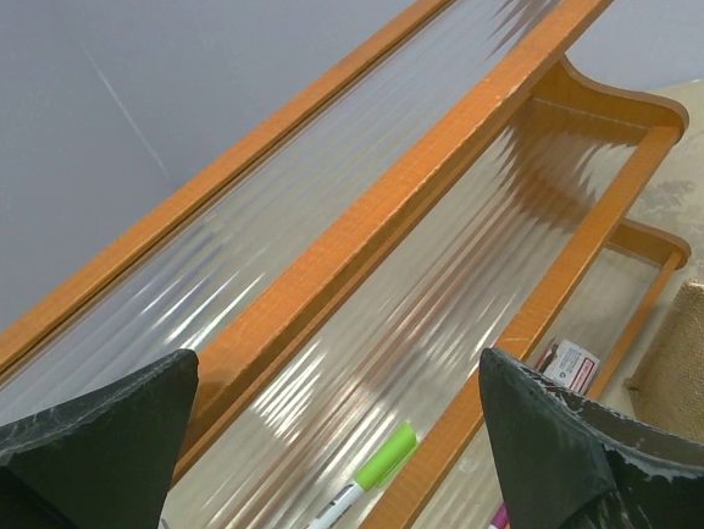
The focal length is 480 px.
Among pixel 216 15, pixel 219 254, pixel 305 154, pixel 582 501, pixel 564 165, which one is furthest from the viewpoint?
pixel 216 15

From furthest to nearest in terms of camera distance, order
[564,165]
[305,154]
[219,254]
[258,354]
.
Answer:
[564,165] → [305,154] → [219,254] → [258,354]

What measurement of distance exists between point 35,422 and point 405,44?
0.834ft

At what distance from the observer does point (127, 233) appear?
215mm

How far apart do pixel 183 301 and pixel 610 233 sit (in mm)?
278

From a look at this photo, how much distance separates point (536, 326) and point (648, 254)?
25.9cm

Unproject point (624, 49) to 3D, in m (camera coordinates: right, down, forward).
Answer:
(0.350, -0.276, 0.604)

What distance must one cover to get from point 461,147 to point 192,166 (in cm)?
58.3

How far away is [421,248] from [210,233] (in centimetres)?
30.6

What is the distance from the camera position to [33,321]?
19.3 cm

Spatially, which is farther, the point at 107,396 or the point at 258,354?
the point at 258,354

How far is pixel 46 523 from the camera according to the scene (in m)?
0.076

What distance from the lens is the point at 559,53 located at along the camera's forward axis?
0.237 metres

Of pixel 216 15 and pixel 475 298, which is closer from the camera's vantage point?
pixel 475 298

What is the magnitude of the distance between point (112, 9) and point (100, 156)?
0.543 feet

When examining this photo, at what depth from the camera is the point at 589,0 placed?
25.1 cm

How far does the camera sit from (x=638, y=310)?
1.353ft

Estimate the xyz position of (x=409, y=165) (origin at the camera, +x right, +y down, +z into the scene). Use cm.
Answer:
(2.4, -4.2, 20.2)

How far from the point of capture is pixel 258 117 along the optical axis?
2.137ft

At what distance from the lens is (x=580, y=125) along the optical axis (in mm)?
414

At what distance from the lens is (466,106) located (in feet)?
0.720

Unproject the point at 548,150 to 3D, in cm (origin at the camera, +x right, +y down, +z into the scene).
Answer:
(18.9, -10.9, 45.3)

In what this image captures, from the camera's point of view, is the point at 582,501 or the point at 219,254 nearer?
the point at 582,501
